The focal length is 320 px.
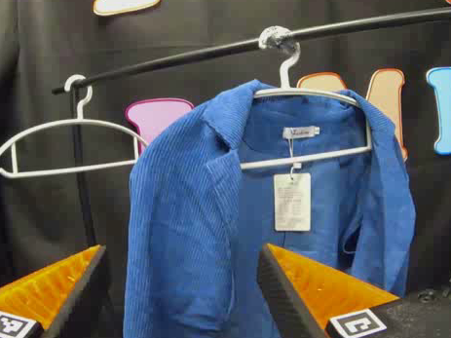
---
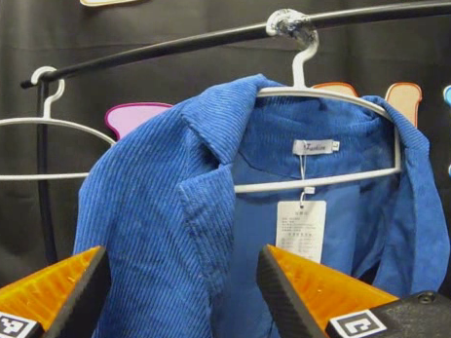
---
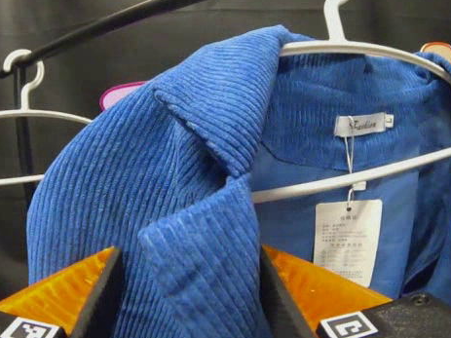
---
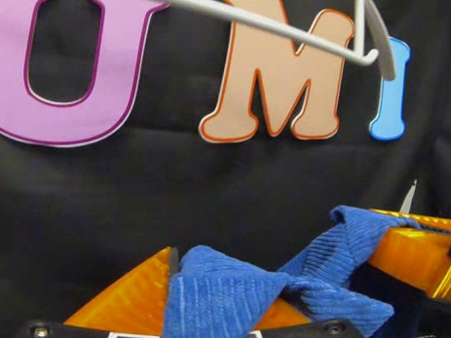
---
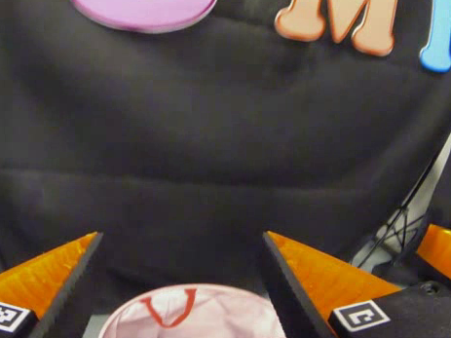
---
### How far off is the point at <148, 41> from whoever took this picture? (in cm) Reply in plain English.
From the lens, the point at <148, 41> is about 45.3 centimetres away.

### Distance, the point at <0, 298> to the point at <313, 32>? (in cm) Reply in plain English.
The real-world distance between the point at <0, 298> and the point at <313, 32> is approximately 60.2 centimetres.

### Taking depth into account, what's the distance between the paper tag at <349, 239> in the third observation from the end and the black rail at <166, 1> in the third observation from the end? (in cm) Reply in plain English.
The paper tag at <349, 239> in the third observation from the end and the black rail at <166, 1> in the third observation from the end sit about 25.9 centimetres from each other.

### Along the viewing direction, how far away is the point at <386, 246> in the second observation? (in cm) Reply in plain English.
The depth of the point at <386, 246> in the second observation is 32.5 centimetres.

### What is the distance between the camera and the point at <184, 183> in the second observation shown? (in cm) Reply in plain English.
Along the camera's viewing axis, the point at <184, 183> in the second observation shown is 17.1 centimetres out.

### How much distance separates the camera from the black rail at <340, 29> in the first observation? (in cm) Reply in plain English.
The z-distance from the camera to the black rail at <340, 29> in the first observation is 32.7 centimetres.

